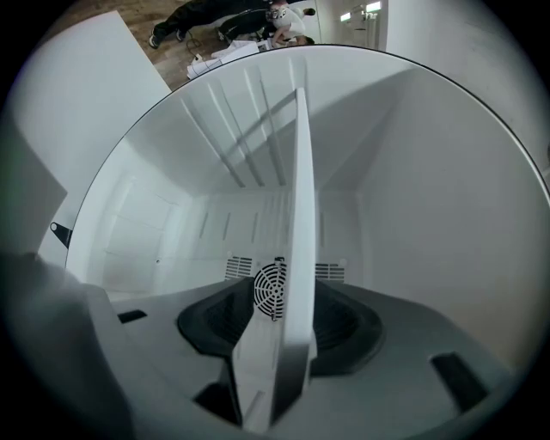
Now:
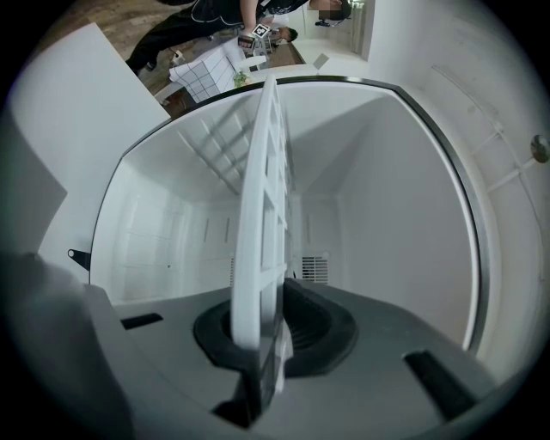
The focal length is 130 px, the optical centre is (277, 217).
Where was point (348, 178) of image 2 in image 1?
[390, 162]
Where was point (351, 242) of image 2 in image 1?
[393, 241]
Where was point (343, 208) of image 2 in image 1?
[382, 199]
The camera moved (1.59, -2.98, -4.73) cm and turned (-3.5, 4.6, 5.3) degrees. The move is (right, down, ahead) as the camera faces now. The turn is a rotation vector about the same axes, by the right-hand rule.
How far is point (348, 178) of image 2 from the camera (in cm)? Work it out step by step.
Match in image 1: (390, 162)
Lens distortion: too large to triangulate
Depth: about 17.7 cm
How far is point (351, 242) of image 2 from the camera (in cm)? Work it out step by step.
Match in image 1: (393, 241)
Lens distortion: too large to triangulate
Depth: about 18.0 cm
